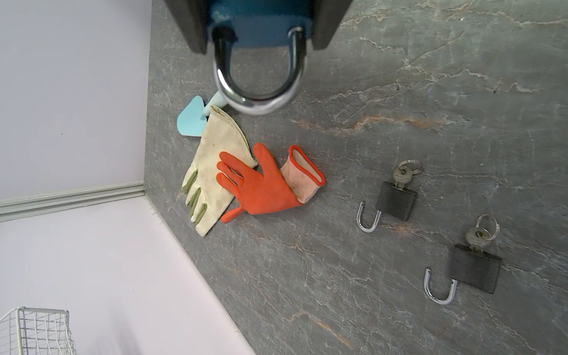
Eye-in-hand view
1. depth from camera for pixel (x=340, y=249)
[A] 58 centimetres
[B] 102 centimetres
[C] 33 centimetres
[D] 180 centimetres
[C]
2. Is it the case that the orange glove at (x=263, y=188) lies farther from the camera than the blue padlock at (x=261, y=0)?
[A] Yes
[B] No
[A]
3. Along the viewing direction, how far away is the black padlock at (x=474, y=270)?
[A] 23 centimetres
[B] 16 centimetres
[A]
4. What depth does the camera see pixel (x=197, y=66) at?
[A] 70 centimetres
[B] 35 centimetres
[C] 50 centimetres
[C]
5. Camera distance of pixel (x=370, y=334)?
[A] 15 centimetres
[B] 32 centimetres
[B]
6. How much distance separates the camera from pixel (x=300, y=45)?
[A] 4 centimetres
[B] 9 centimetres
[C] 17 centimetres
[B]
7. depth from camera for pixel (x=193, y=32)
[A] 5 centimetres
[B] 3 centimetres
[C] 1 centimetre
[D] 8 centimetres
[D]
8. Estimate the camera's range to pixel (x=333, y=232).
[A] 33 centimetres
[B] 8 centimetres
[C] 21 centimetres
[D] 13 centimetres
[A]
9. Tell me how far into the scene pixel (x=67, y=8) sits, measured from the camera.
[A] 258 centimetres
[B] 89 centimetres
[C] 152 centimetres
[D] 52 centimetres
[D]
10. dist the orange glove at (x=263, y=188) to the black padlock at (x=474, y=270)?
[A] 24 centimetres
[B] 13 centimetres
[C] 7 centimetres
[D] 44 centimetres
[A]
